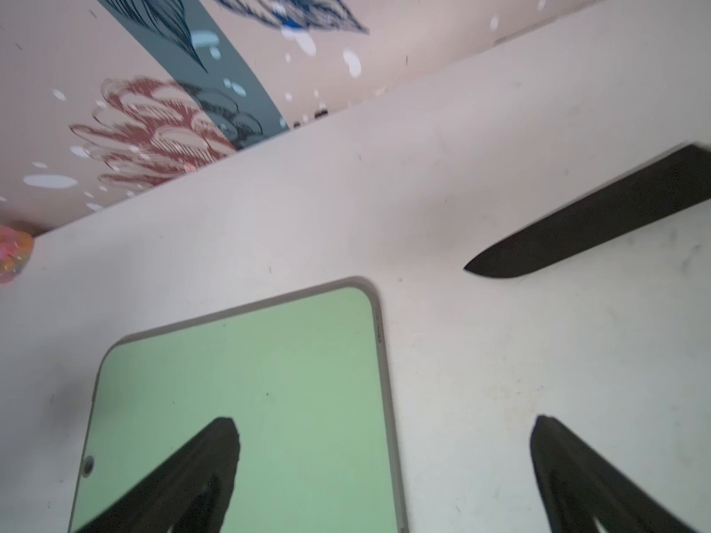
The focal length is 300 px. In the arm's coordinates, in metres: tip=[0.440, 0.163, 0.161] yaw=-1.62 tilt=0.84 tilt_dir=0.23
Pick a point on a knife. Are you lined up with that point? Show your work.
Knife: pixel (692, 174)
Going straight down, the gripper lands at: (441, 402)
Error right in the picture ≈ 0.198 m
Error up in the picture ≈ 0.153 m
Picture right, in the arm's axes = (cos(yaw), sin(yaw)) = (cos(-1.62), sin(-1.62)) = (-0.049, -0.999)
Picture up, in the arm's axes = (-sin(yaw), cos(yaw)) = (0.999, -0.049)
Move = error right * picture right + error up * picture up = 0.198 * (-0.049, -0.999) + 0.153 * (0.999, -0.049) = (0.143, -0.205) m
Target = tip + move = (0.440, 0.163) + (0.143, -0.205) = (0.583, -0.042) m
Distance to move = sqrt(0.143^2 + (-0.205)^2) = 0.250 m
Lined up (within 0.02 m)? 0.250 >= 0.02, so no
